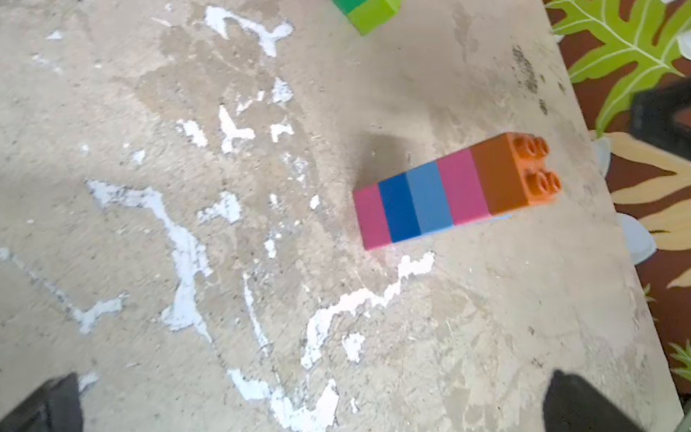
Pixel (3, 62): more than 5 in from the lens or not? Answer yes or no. Yes
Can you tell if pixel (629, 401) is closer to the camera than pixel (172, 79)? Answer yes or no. No
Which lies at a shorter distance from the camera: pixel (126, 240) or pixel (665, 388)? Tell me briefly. That would be pixel (126, 240).
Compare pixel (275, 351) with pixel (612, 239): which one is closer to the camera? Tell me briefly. Should be pixel (275, 351).
